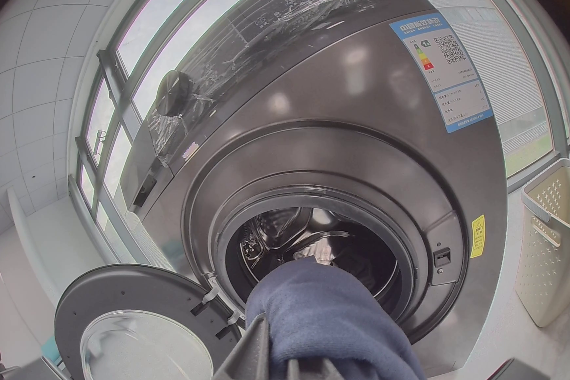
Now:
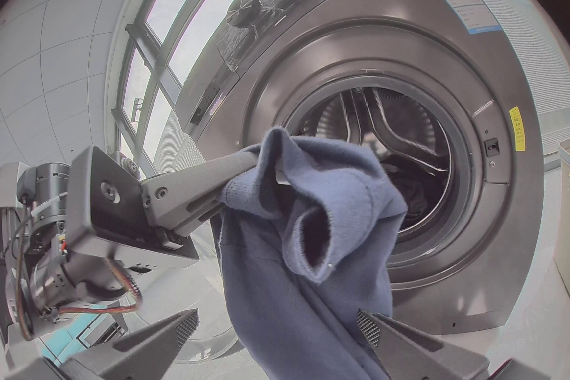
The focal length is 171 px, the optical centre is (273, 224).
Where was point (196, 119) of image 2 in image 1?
[140, 200]
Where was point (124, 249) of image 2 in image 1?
moved
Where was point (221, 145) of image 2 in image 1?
[163, 236]
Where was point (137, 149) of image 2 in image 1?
[98, 183]
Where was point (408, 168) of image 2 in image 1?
[360, 234]
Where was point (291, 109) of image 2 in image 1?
[227, 219]
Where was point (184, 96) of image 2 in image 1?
[126, 175]
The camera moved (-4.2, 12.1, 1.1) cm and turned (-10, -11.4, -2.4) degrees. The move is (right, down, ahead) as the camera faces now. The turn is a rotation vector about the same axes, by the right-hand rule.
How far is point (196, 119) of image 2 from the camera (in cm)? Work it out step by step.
Same point in image 1: (140, 200)
Lens distortion: too large to triangulate
Depth: about 31.7 cm
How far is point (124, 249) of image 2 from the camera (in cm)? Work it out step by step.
Same point in image 1: it moved, so can't triangulate
Depth: about 6.3 cm
